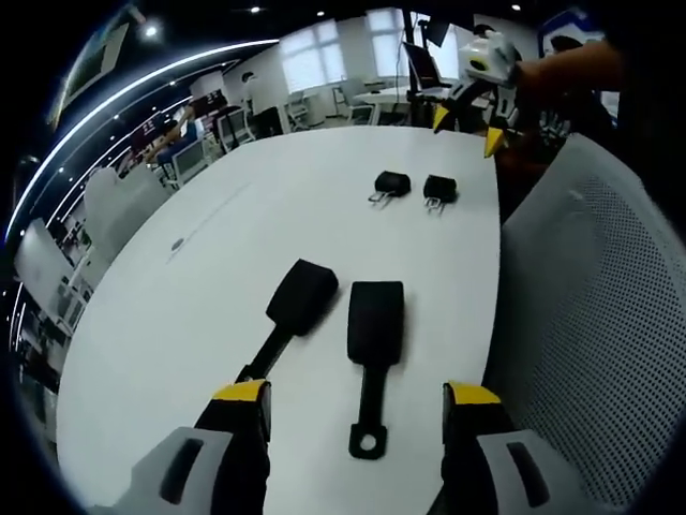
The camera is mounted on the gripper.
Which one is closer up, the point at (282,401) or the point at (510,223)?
The point at (282,401).

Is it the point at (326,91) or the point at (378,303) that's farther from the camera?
The point at (326,91).

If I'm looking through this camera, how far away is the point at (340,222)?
32.9 cm.

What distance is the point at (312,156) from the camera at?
54.2 cm.

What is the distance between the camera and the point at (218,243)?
36.2 cm.

